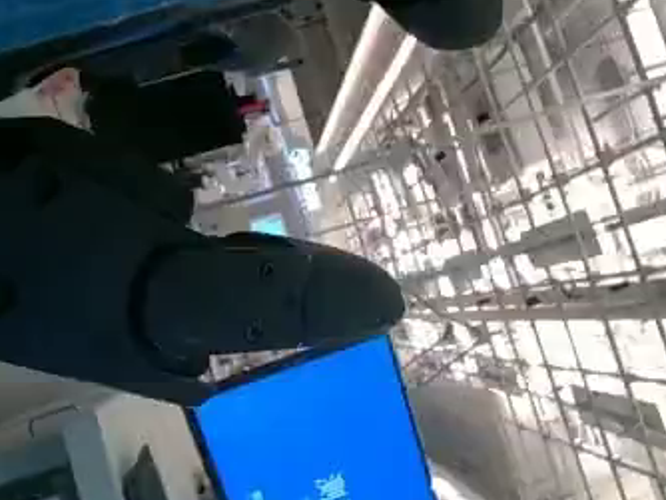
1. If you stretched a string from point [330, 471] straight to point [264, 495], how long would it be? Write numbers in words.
Ten centimetres
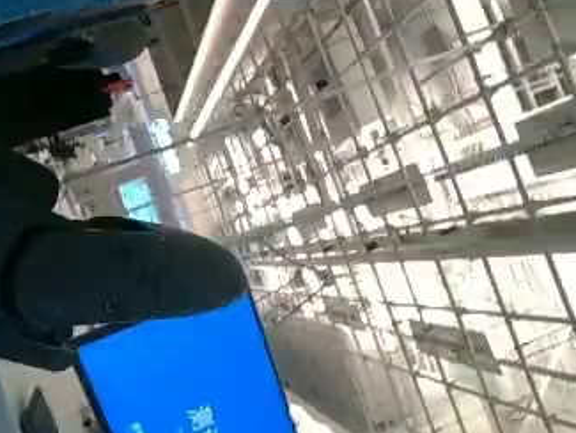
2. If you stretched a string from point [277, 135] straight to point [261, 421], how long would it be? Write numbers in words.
Four hundred ninety-four centimetres
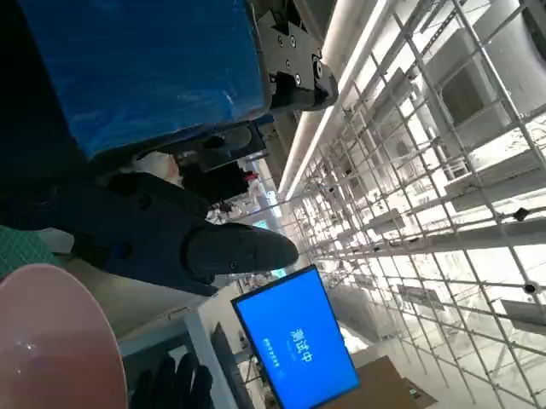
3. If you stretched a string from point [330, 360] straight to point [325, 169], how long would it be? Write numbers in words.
Five hundred nineteen centimetres
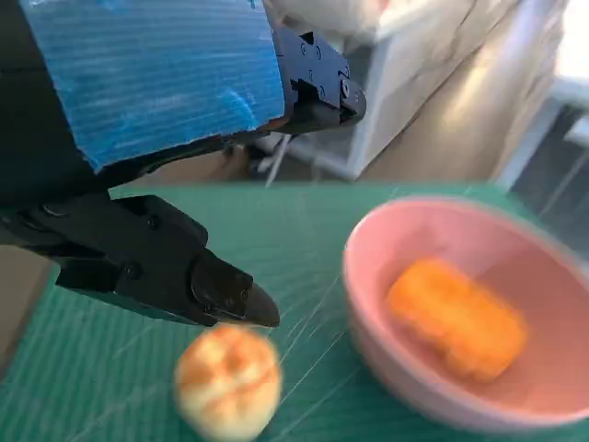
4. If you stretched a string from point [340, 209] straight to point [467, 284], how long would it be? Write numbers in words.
Nineteen centimetres
